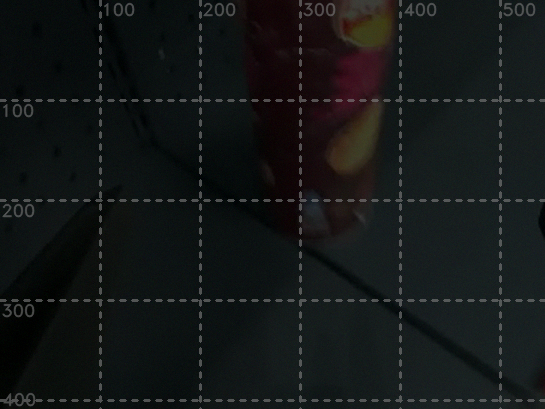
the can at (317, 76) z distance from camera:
22.5 cm
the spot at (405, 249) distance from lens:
32.0 cm
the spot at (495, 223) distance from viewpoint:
32.4 cm
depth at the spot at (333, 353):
28.8 cm
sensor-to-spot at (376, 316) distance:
29.8 cm
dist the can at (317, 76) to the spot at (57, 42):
16.6 cm
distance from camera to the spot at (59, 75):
31.8 cm
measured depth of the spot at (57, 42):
30.9 cm
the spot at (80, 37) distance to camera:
31.8 cm
